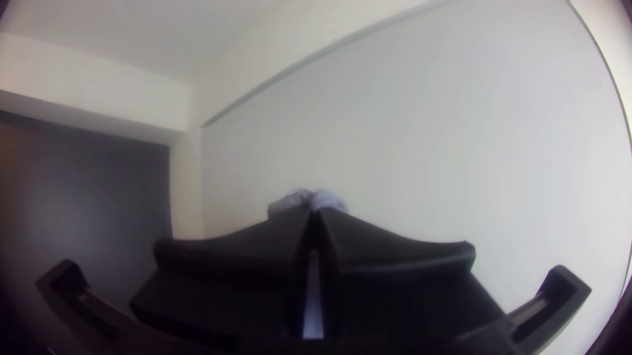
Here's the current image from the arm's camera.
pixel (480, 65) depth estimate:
46.1 cm.
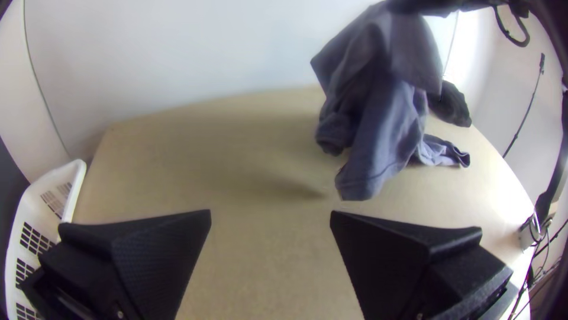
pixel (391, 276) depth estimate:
5.4 cm.
